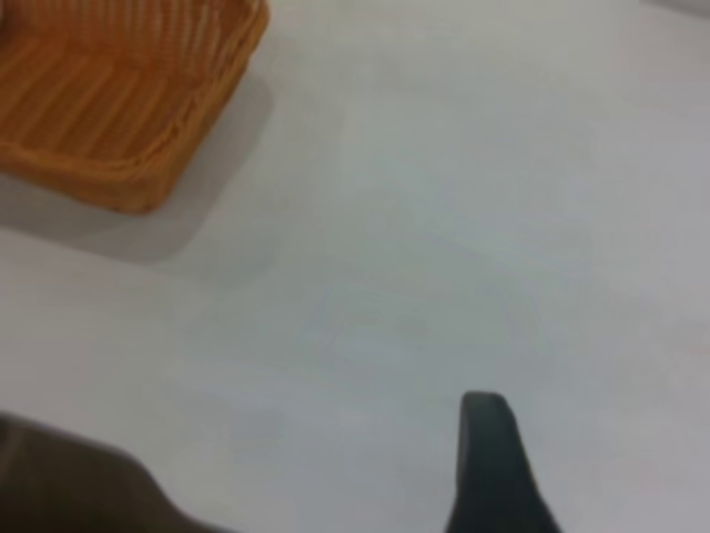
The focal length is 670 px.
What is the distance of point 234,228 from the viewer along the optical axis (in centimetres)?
49.7

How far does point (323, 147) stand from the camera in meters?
0.54

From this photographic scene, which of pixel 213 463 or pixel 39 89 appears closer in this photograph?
pixel 213 463

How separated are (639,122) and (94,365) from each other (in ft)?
1.57

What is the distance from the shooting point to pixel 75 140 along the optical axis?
20.30 inches

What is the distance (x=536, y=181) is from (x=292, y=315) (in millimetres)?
230

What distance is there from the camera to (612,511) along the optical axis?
0.42 m

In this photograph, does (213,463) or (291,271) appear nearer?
(213,463)

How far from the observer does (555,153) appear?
562 millimetres

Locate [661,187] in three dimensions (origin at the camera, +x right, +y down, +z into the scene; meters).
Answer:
(0.255, -0.069, 0.555)

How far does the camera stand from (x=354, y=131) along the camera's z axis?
553mm

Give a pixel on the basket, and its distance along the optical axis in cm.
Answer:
(112,111), 53.2 cm

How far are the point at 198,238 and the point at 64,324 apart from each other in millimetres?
106

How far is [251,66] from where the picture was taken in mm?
579

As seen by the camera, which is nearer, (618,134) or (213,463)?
(213,463)

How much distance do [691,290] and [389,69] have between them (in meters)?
0.30

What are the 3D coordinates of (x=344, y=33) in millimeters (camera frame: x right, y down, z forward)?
(-4, -214, 610)

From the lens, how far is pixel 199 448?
417mm
